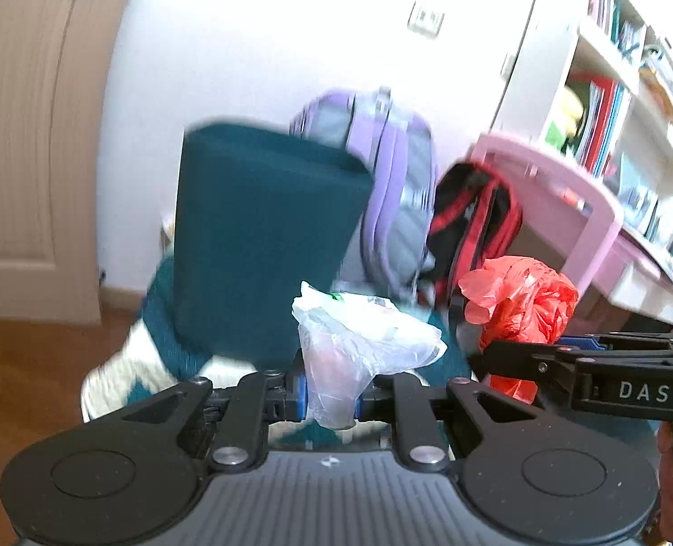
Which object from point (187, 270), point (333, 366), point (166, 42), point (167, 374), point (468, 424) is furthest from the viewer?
point (166, 42)

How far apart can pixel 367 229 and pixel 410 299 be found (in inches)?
6.85

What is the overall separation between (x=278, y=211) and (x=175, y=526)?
30.1cm

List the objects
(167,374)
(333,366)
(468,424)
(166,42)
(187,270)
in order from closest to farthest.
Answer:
(468,424) → (333,366) → (187,270) → (167,374) → (166,42)

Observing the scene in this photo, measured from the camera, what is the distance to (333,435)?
1.723 ft

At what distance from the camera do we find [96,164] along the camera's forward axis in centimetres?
60.2

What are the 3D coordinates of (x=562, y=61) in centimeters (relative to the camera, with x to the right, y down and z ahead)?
(52.4, -48.8, 52.8)

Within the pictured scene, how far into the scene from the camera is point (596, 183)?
0.446 metres

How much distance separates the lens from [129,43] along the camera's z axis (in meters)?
0.527

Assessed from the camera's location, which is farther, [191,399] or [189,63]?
[189,63]

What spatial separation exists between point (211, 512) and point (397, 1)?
0.889m

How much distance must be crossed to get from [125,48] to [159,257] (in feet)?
1.872

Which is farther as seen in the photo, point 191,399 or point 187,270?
point 187,270

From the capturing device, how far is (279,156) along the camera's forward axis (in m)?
0.498

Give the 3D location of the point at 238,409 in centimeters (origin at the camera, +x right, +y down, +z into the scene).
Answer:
(-2.4, 3.4, 7.8)

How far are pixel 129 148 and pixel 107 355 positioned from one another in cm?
54.7

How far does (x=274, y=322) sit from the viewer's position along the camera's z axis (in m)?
0.408

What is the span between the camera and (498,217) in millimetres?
655

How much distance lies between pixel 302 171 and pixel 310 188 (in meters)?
0.018

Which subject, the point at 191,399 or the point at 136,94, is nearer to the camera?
the point at 191,399

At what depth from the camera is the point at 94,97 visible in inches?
19.88

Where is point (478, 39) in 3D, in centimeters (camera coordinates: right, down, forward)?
(37.0, -60.5, 66.0)

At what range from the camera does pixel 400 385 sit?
9.4 centimetres
